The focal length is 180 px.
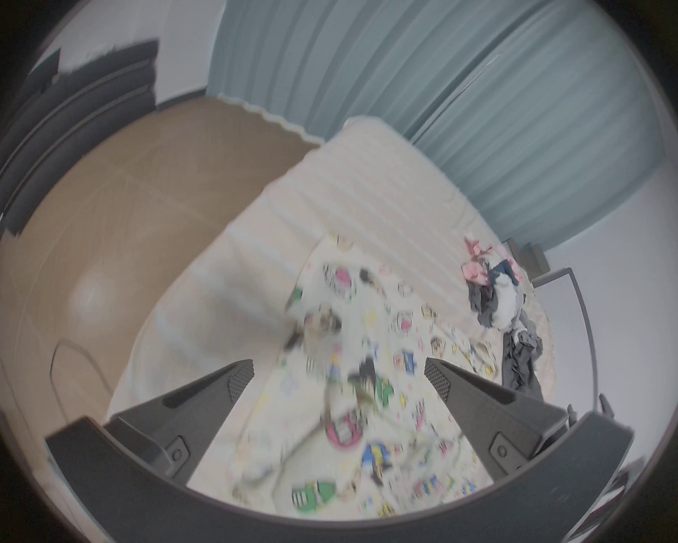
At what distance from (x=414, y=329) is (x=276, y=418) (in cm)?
24.7

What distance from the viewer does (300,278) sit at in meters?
0.246

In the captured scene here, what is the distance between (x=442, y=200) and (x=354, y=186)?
1.592ft

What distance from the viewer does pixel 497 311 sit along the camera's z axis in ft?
1.376

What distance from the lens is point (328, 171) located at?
15.27 inches

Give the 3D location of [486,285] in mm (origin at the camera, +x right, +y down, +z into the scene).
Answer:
(454, 42, 465)

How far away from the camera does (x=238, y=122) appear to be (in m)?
0.946

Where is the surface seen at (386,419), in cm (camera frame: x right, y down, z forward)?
(6.4, 19.7, 19.9)

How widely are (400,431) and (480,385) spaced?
0.782 feet

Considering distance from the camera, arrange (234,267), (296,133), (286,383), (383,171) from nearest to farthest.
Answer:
(286,383) < (234,267) < (383,171) < (296,133)

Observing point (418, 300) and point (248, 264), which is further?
point (418, 300)

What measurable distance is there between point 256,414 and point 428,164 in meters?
1.117

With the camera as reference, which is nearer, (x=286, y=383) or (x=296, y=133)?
(x=286, y=383)

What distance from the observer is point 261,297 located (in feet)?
0.699

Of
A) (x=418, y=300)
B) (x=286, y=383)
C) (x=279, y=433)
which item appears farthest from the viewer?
(x=418, y=300)

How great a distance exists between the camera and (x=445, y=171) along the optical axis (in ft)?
3.625

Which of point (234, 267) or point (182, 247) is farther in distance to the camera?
point (182, 247)

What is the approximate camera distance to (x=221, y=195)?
2.265ft

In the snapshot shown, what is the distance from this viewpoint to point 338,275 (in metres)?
0.270

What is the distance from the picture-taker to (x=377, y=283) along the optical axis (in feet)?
0.962

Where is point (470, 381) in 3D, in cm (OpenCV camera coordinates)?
(5.3, 4.4, 5.6)

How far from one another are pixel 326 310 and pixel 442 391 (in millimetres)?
179

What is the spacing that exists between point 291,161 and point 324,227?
3.093 ft
